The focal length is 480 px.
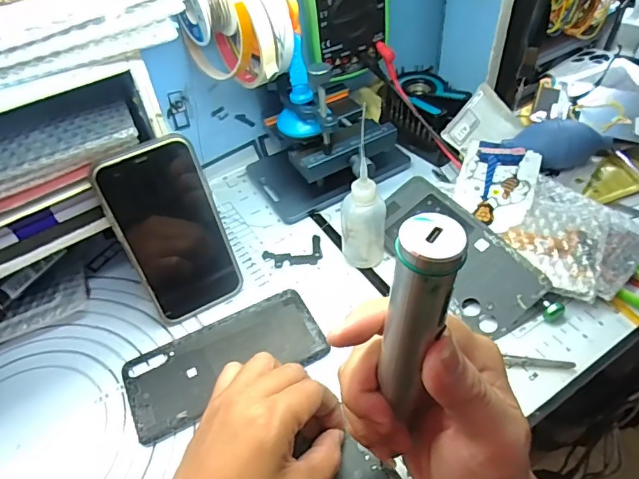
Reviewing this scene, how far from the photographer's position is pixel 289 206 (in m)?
0.491

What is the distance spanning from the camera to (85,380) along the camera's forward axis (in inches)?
15.01

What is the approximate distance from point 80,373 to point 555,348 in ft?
1.230

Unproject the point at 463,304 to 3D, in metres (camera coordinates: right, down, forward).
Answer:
(0.120, 0.054, 0.400)

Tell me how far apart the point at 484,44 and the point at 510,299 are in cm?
28.8

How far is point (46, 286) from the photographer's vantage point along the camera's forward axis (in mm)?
425

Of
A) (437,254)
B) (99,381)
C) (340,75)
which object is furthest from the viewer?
(340,75)

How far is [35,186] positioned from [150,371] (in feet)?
0.536

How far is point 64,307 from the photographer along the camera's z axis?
40.5 centimetres

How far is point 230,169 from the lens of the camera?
1.760 feet

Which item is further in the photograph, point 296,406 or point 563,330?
point 563,330

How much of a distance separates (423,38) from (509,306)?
346 millimetres

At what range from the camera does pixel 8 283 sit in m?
0.397

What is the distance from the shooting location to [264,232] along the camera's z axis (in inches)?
18.57

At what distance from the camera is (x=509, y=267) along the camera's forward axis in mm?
400

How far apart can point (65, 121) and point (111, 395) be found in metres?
0.208

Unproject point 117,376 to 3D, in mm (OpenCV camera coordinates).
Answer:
(-160, 109, 381)

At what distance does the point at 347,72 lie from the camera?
495 millimetres

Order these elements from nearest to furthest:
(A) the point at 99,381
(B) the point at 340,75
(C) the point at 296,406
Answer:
(C) the point at 296,406 → (A) the point at 99,381 → (B) the point at 340,75

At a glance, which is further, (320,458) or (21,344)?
(21,344)

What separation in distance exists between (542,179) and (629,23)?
30.6cm

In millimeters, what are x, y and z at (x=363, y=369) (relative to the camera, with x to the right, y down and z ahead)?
(21, 63, 233)

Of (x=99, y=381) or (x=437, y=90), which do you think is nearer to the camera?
(x=99, y=381)
